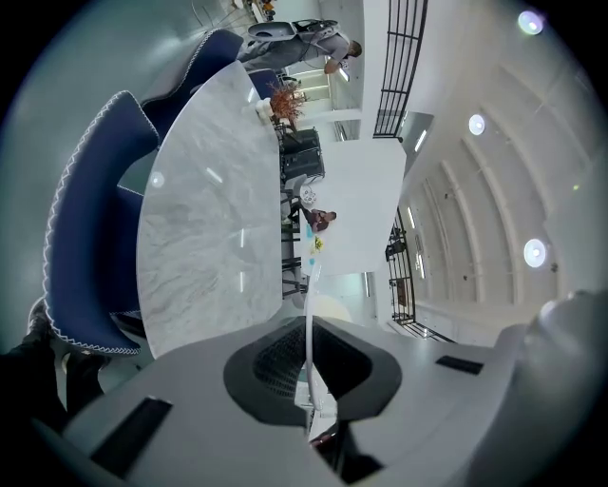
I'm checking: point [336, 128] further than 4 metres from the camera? yes
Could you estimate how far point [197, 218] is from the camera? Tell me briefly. About 0.27 metres from the camera.
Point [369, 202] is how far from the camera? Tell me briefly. Depth: 3.24 metres.
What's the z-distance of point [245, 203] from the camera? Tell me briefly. 0.47 metres or so.
